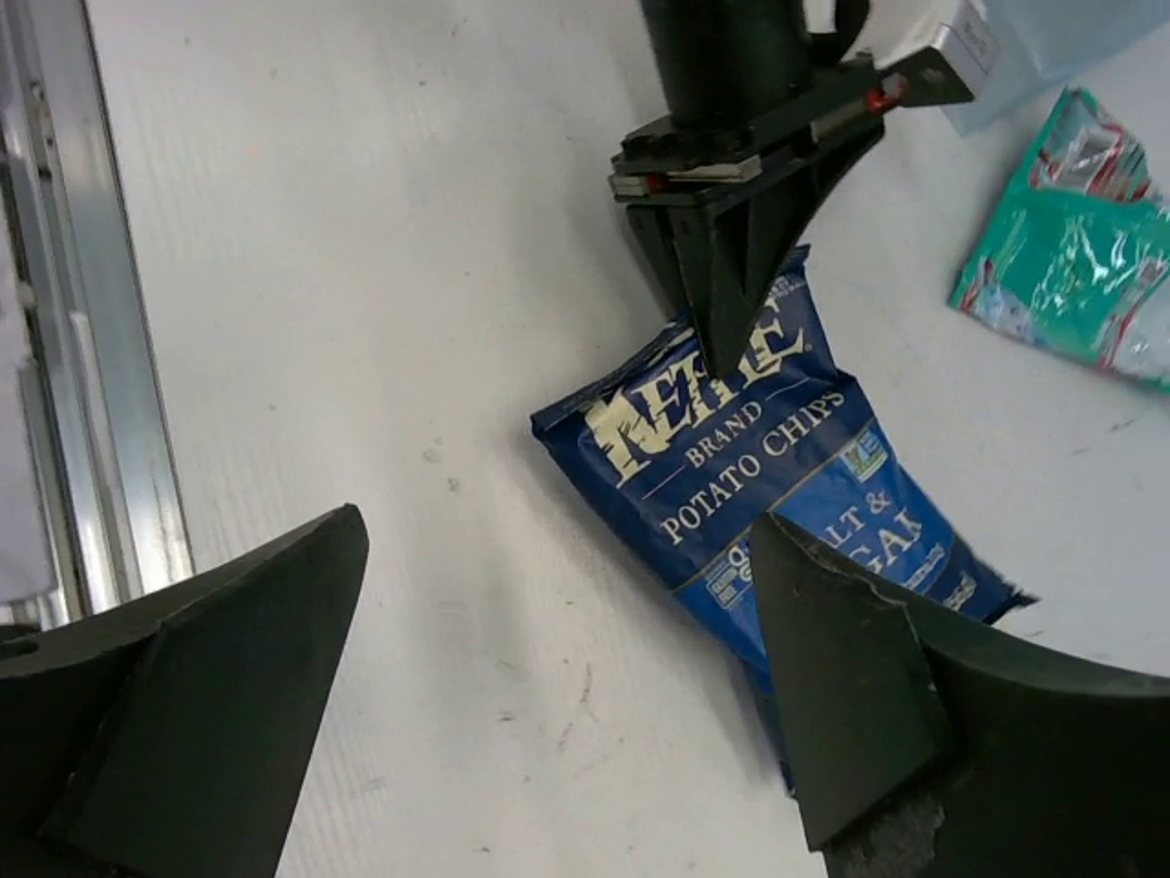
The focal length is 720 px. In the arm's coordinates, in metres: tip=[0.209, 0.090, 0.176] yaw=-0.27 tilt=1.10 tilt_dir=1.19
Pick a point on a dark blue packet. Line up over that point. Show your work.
Dark blue packet: pixel (680, 456)
Spot straight below the gripper: (494, 563)
Error right in the picture ~ 0.072 m
Error up in the picture ~ 0.043 m
Picture right, in the arm's axes = (cos(yaw), sin(yaw)) = (cos(-0.27), sin(-0.27)) = (0.964, -0.267)
Picture up, in the arm's axes = (-sin(yaw), cos(yaw)) = (0.267, 0.964)
Move = error right * picture right + error up * picture up = 0.072 * (0.964, -0.267) + 0.043 * (0.267, 0.964) = (0.081, 0.022) m
Goal = tip + move = (0.209, 0.090) + (0.081, 0.022) = (0.290, 0.112) m
Length of the move = sqrt(0.081**2 + 0.022**2) = 0.084 m
Lined up before moving (within 0.02 m)? 0.084 >= 0.02, so no
